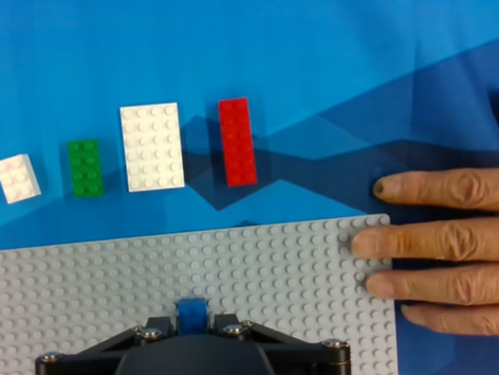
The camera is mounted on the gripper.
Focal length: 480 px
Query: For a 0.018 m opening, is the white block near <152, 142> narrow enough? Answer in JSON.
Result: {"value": false}
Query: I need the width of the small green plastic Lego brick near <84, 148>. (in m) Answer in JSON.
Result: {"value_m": 0.016}
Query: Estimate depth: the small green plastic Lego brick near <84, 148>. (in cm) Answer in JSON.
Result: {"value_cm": 26.5}
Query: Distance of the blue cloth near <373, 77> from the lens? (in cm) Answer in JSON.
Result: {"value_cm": 27.1}
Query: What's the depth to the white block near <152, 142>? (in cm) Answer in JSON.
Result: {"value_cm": 27.1}
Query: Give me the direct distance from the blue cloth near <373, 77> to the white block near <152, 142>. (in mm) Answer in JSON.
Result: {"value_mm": 130}
